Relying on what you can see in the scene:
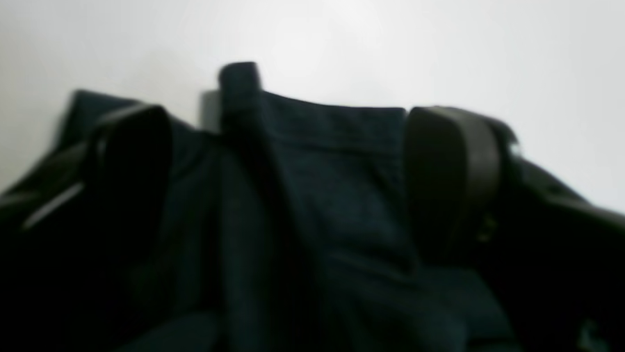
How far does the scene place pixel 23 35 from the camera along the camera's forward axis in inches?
5.10

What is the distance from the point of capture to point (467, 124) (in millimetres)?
77

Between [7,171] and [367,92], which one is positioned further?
[367,92]

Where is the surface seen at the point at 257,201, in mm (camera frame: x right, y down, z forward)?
(-22, 10, 150)

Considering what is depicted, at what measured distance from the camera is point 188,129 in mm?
147

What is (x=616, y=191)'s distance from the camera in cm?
23.3

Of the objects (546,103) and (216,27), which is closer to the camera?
(216,27)

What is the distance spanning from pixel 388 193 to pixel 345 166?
0.024 metres

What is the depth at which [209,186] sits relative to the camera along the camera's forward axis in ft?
0.485

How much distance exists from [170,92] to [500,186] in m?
0.123

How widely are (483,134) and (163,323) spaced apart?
106 mm

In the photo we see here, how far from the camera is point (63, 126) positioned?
13.2 cm

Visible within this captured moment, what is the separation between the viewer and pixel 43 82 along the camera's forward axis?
0.131 meters

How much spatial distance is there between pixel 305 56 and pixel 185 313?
0.115m

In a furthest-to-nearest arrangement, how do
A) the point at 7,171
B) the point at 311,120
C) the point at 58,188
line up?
the point at 311,120, the point at 7,171, the point at 58,188

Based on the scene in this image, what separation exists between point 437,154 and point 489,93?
14.3cm

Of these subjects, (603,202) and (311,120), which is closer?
(311,120)

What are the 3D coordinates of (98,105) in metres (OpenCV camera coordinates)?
(-0.078, -0.026, 0.132)

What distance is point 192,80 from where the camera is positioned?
0.150 meters

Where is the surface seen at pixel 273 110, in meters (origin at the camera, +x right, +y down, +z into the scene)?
(-0.017, -0.028, 0.161)

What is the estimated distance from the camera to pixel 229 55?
156 mm

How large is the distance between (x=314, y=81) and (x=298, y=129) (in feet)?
0.079

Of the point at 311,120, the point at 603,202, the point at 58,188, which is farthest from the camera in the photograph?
the point at 603,202
